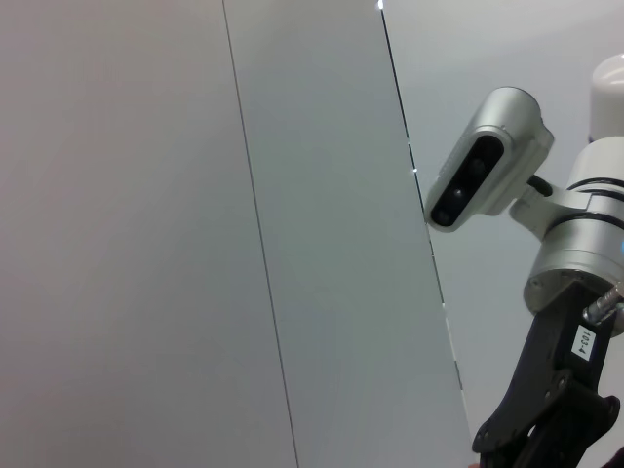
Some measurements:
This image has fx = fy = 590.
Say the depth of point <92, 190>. around 487 mm
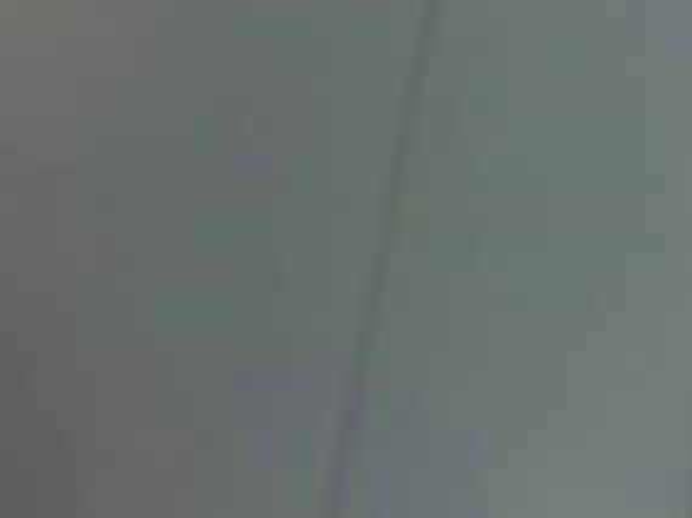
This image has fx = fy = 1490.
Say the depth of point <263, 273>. around 586 mm
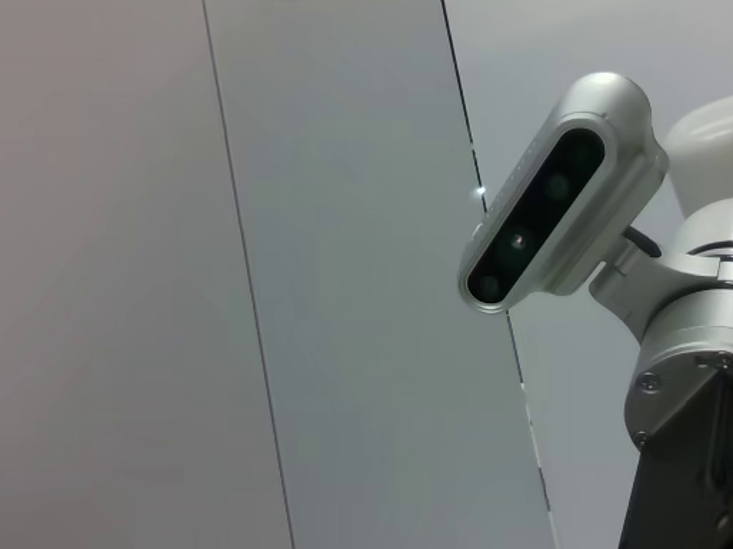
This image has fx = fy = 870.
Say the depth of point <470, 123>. around 912 mm
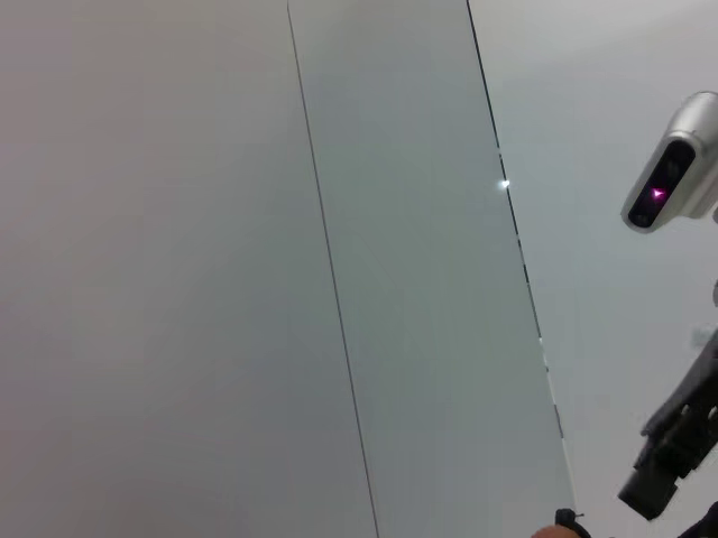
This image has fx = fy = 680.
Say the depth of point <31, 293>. around 423 mm
